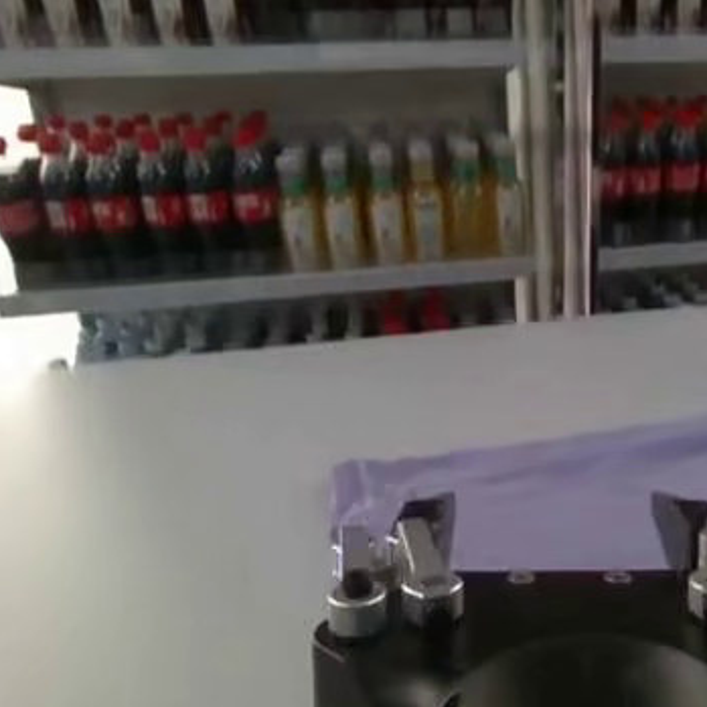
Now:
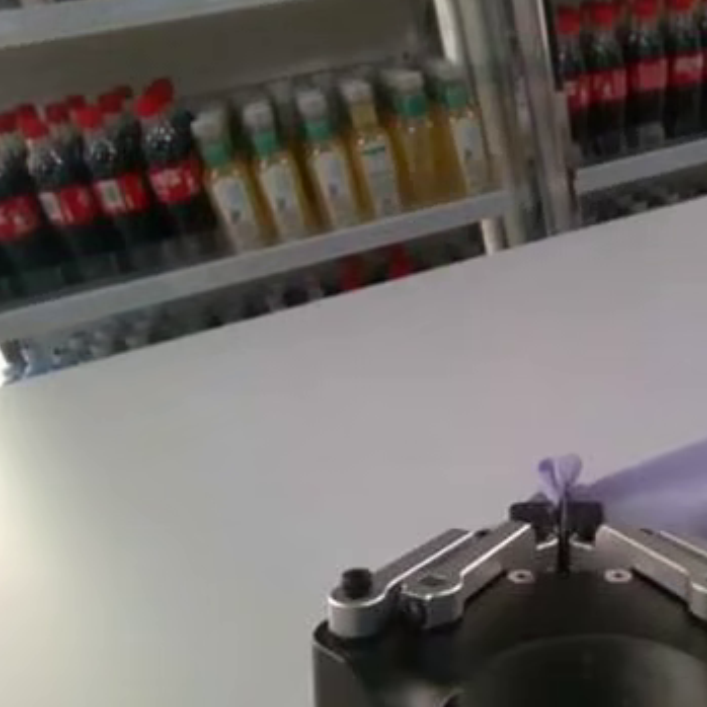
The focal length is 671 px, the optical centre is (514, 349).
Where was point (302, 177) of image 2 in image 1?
[361, 217]
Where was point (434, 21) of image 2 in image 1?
[503, 100]
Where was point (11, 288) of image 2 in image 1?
[103, 270]
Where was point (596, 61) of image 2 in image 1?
[636, 157]
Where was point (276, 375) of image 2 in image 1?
[300, 393]
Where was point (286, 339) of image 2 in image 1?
[314, 365]
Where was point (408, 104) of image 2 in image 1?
[463, 170]
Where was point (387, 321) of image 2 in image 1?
[395, 365]
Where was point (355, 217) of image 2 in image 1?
[400, 258]
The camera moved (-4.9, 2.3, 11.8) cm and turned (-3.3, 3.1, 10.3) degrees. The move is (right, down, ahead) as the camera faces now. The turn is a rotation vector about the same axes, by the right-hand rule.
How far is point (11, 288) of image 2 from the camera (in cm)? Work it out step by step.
In image 1: (103, 270)
Lens distortion: too large to triangulate
Depth ≈ 93.2 cm
